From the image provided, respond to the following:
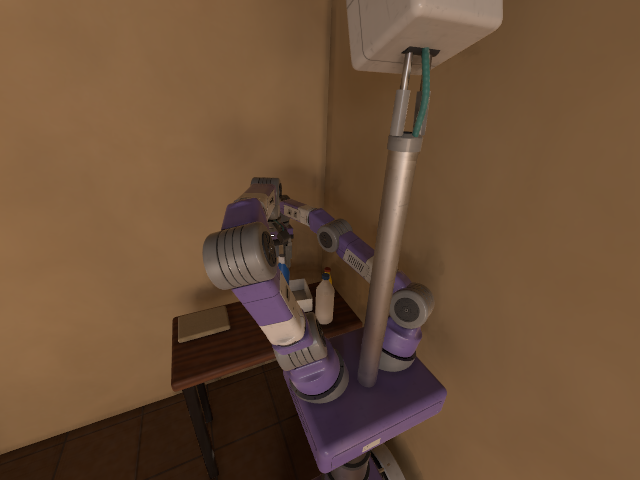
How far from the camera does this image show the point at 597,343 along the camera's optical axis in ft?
1.85

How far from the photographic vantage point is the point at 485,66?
0.68 meters

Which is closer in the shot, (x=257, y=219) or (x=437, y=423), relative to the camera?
(x=257, y=219)

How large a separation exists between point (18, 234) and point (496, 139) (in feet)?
5.70

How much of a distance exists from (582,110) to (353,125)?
0.84 m

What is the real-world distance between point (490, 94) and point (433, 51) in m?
0.36

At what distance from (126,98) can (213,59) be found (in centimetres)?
37.7

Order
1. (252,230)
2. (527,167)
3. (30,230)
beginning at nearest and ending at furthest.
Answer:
(252,230) < (527,167) < (30,230)

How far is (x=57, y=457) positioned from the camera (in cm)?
149.7

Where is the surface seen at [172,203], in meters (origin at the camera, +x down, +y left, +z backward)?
(-0.174, 0.703, -1.320)

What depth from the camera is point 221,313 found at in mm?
1343

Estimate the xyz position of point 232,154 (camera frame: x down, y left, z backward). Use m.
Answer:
(-0.413, 0.423, -1.338)

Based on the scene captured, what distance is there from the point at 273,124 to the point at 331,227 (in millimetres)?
752

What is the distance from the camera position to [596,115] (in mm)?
509

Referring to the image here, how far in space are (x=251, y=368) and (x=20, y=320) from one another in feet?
4.20

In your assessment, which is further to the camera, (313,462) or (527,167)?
(313,462)

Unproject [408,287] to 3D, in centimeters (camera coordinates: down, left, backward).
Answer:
(13.5, -25.1, -78.5)

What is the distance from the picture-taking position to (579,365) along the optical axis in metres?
0.60

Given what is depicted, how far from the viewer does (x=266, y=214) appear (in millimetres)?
525

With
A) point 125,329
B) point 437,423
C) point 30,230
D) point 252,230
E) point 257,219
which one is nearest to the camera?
point 252,230

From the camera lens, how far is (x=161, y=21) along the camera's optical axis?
3.397 feet

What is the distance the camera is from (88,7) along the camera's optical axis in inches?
37.24

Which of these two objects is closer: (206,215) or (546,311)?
(546,311)
